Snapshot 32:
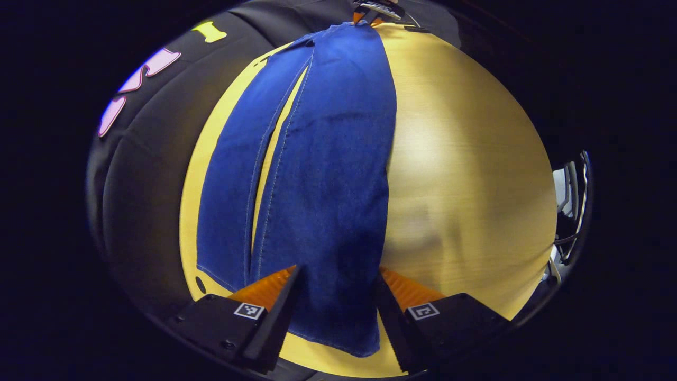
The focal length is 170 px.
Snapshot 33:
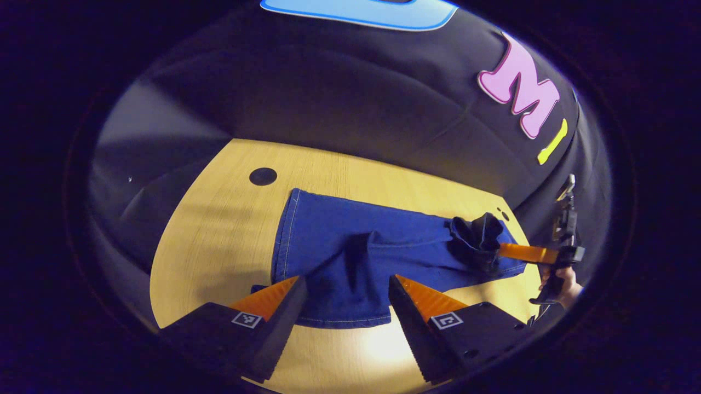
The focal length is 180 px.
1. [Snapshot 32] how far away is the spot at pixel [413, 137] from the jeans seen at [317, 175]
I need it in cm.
about 11.0 centimetres
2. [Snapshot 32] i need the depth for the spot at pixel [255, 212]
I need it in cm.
about 19.6 centimetres
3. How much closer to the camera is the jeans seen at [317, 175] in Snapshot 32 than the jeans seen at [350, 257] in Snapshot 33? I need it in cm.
6.2 centimetres
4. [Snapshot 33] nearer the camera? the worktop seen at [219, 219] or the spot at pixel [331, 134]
the worktop seen at [219, 219]
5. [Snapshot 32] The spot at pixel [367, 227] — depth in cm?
about 14.7 centimetres
